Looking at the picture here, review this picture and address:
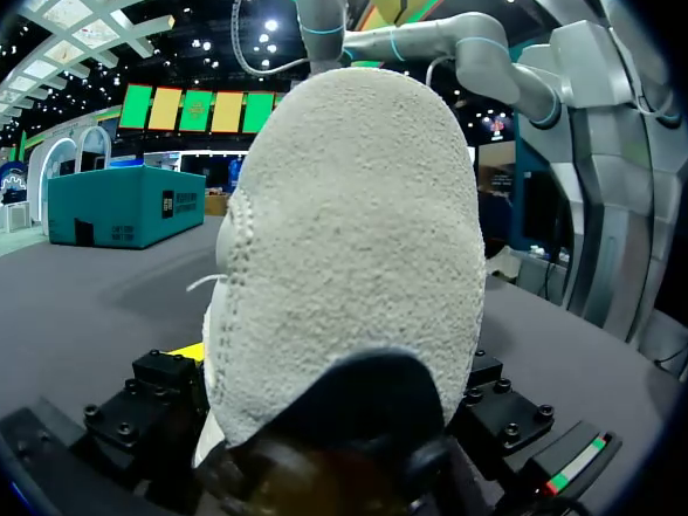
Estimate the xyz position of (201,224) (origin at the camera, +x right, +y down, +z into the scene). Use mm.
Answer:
(-407, -97, 624)

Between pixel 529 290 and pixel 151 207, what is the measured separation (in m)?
1.376

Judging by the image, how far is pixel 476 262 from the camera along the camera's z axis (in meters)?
0.053

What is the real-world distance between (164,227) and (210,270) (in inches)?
8.96

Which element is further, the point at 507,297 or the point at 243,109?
the point at 243,109

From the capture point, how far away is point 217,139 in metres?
4.087

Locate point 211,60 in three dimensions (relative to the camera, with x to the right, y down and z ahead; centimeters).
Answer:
(-281.0, -432.8, 350.7)

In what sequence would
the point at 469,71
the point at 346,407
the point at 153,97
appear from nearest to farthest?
1. the point at 346,407
2. the point at 469,71
3. the point at 153,97

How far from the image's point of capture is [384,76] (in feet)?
0.172

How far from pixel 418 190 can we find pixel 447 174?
0.41 inches

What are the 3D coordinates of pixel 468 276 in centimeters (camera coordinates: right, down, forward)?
(2.8, 0.4, 5.1)

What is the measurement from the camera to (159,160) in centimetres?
381.1

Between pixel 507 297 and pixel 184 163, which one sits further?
pixel 184 163

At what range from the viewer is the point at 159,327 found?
0.456ft

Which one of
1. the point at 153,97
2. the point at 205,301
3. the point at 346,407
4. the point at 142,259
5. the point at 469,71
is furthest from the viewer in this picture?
the point at 153,97

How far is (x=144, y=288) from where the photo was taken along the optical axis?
19.1 cm

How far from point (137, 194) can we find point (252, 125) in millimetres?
4947

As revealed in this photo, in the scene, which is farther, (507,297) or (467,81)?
(467,81)

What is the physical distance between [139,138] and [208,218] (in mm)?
5322

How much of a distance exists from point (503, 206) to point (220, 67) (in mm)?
6261

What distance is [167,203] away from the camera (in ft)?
1.283

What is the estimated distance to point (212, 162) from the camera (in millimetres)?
4143

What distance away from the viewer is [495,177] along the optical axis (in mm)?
3705
